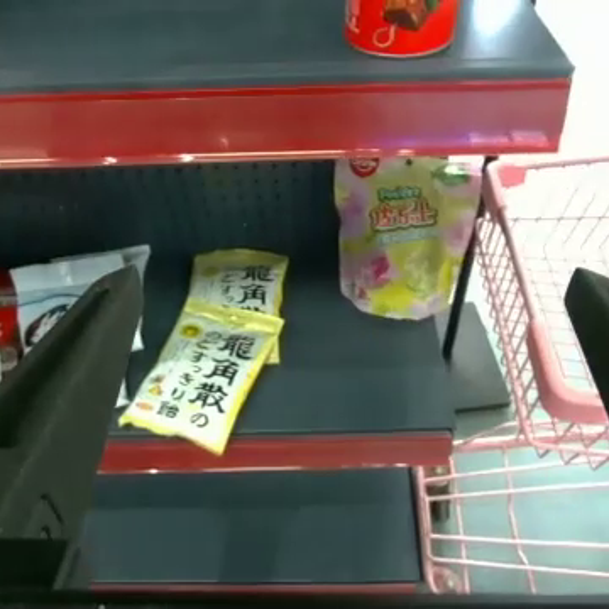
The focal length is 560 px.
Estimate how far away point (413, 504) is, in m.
0.955
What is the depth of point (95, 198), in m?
0.739
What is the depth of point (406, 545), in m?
0.913
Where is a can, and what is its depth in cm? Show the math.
Location: (396, 27)
Edges: (345, 28), (454, 28)
Apparent size = 454 - 345 = 109 px
Actual size ≈ 6.1 cm
Distance from the camera = focal length × actual size / apparent size = 560 × 6.1 / 109 = 31.3 cm
